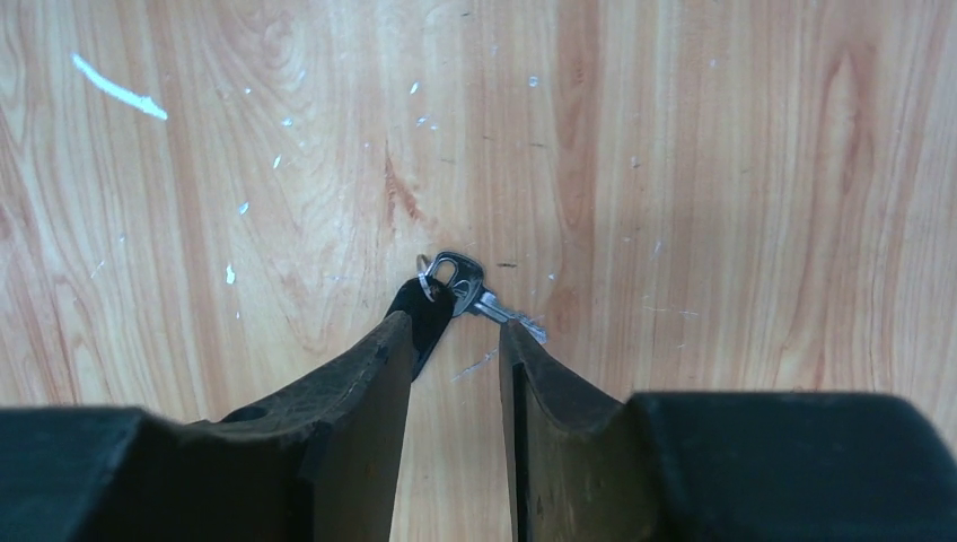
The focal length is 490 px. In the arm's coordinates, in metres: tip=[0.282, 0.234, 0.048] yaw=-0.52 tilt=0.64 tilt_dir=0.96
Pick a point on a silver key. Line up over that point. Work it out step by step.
Silver key: pixel (476, 302)
Spot straight below the gripper: (453, 295)
Gap right in the image ~ 0.009 m
Gap up in the image ~ -0.003 m
Image right, in the arm's axes = (cos(yaw), sin(yaw)) = (cos(-0.52), sin(-0.52)) = (0.868, -0.497)
Image up, in the arm's axes = (-sin(yaw), cos(yaw)) = (0.497, 0.868)
Move = gap right * image right + gap up * image up = 0.009 * (0.868, -0.497) + (-0.003) * (0.497, 0.868) = (0.006, -0.007) m
Goal = tip + move = (0.282, 0.234) + (0.006, -0.007) = (0.288, 0.227) m
Distance to move = sqrt(0.006**2 + (-0.007)**2) = 0.009 m
Lined up to begin with (within 0.02 m)? 0.009 < 0.02, so yes
